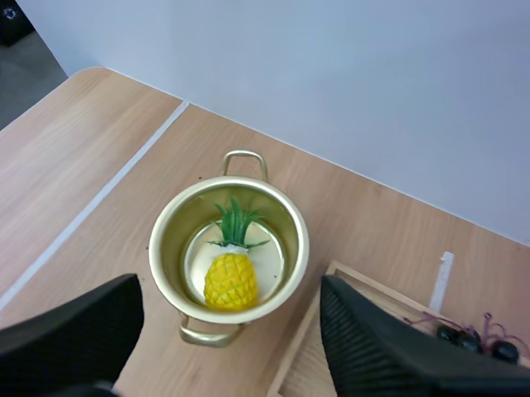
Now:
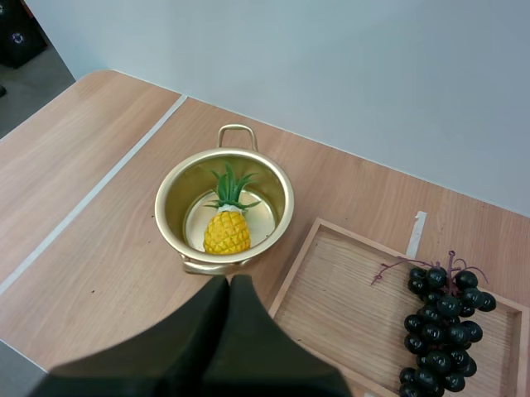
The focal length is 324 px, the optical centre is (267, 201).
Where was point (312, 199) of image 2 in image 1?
[326, 233]
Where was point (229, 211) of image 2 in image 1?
[234, 254]
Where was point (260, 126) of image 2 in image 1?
[270, 142]
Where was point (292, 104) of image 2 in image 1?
[308, 123]
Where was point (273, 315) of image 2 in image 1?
[281, 380]
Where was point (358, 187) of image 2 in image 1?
[378, 220]
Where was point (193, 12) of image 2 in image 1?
[198, 14]
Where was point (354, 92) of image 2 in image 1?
[382, 117]
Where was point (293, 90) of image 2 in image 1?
[310, 108]
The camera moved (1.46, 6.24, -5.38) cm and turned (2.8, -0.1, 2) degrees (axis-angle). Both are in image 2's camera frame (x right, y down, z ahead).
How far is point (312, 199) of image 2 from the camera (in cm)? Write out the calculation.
Match in image 1: (326, 233)
Lens distortion: small
With the camera's turn undone = (326, 233) rotated by (-2.8, 0.1, -2) degrees = (328, 247)
Parallax in y = 247 - 199 = 48 px
Pixels from centre = 247 - 201 = 46 px
Depth = (focal length * move down - pixels from centre * move ahead) / parallax = (324 * 6.24 - 46 * (-5.38)) / 48 = (2021.76 - (-247.48)) / 48 = 2269.24 / 48 = 47.3 cm
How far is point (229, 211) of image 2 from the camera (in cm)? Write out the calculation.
Match in image 1: (234, 254)
Lens distortion: small
With the camera's turn undone = (234, 254) rotated by (-2.8, 0.1, -2) degrees = (236, 272)
Parallax in y = 272 - 211 = 61 px
Pixels from centre = 272 - 201 = 71 px
Depth = (focal length * move down - pixels from centre * move ahead) / parallax = (324 * 6.24 - 71 * (-5.38)) / 61 = (2021.76 - (-381.98)) / 61 = 2403.74 / 61 = 39.4 cm
